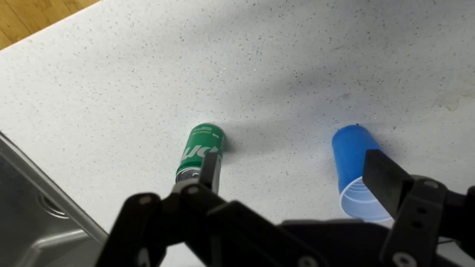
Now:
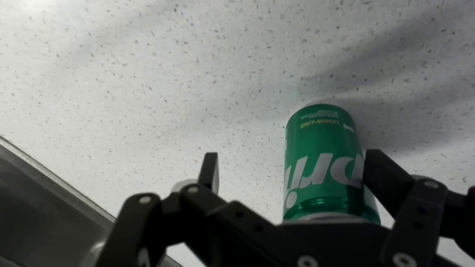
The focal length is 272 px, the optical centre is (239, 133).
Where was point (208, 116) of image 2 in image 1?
[147, 127]
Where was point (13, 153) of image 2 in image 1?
[4, 144]
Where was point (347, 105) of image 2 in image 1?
[221, 127]
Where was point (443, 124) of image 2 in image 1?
[268, 140]
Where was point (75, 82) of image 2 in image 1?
[67, 100]
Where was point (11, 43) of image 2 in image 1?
[31, 75]
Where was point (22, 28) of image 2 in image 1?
[42, 68]
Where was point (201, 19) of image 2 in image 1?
[146, 77]
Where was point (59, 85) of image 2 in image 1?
[56, 101]
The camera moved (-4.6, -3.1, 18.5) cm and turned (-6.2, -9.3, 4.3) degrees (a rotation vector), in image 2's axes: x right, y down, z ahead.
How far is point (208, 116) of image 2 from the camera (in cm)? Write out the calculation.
Same point in image 1: (147, 127)
Lens distortion: small
Corrected for the turn = (147, 127) rotated by (6.2, 9.3, -4.3) degrees = (192, 103)
Shift in x = 192 - 208 = -16 px
Pixels from centre = 192 - 239 = -47 px
Depth = (focal length · move right - pixels from centre · move ahead) / shift = (272 · (-4.6) - (-47) · 18.5) / (-16) = (-1251.2 - (-869.5)) / (-16) = -381.7 / (-16) = 23.9 cm
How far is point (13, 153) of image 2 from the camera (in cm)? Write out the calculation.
Same point in image 1: (4, 144)
Lens distortion: small
Corrected for the turn = (4, 144) rotated by (6.2, 9.3, -4.3) degrees = (73, 129)
Shift in x = 73 - 13 = 60 px
Pixels from centre = 73 - 239 = -166 px
Depth = (focal length · move right - pixels from centre · move ahead) / shift = (272 · (-4.6) - (-166) · 18.5) / 60 = (-1251.2 - (-3071)) / 60 = 1819.8 / 60 = 30.3 cm
